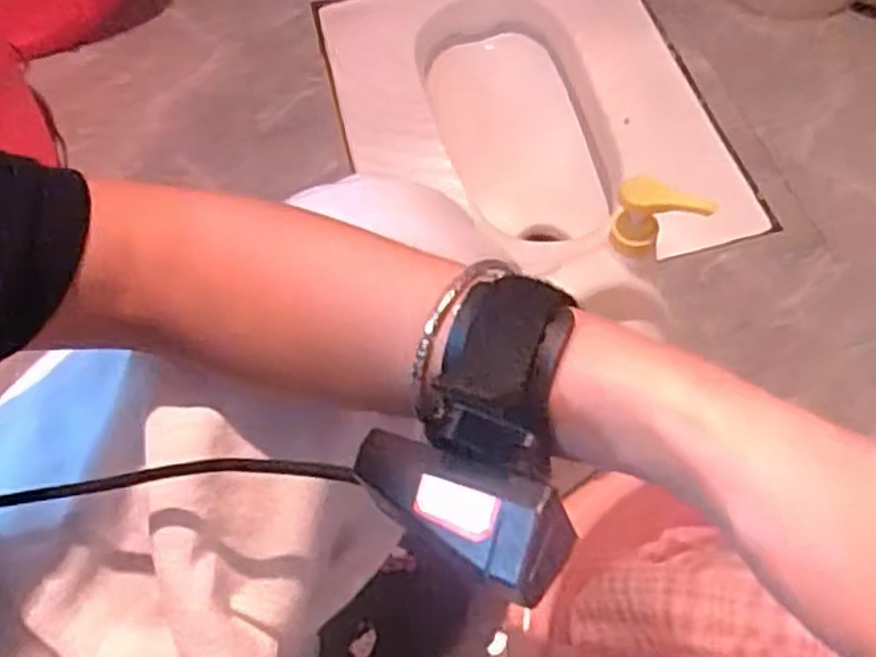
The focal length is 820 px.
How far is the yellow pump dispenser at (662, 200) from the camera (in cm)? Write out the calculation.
Edge pixels: (622, 182), (709, 217)
Real span ≈ 6.8 cm
Apparent span = √((709 − 622)² + (217 − 182)²) = 94 px
Depth = focal length × real span ÷ apparent span = 820 × 6.8 ÷ 94 = 59.3 cm
